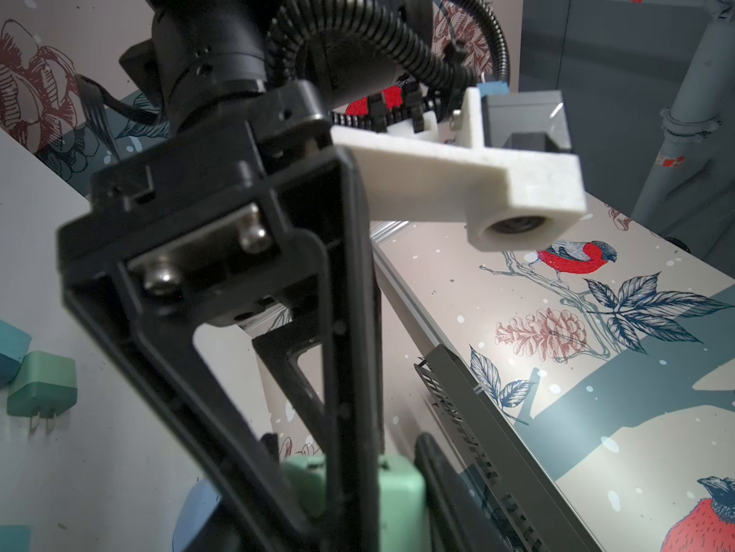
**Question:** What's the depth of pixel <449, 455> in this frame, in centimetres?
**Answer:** Approximately 60.0 centimetres.

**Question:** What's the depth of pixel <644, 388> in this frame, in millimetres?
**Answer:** About 582 millimetres from the camera.

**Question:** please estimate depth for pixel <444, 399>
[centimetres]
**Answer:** 50.2 centimetres from the camera.

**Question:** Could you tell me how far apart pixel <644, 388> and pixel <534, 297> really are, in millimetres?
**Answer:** It's about 228 millimetres.

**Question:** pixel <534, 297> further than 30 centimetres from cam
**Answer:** Yes

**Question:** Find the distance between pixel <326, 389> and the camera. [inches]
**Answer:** Pixel <326, 389> sits about 2.5 inches away.

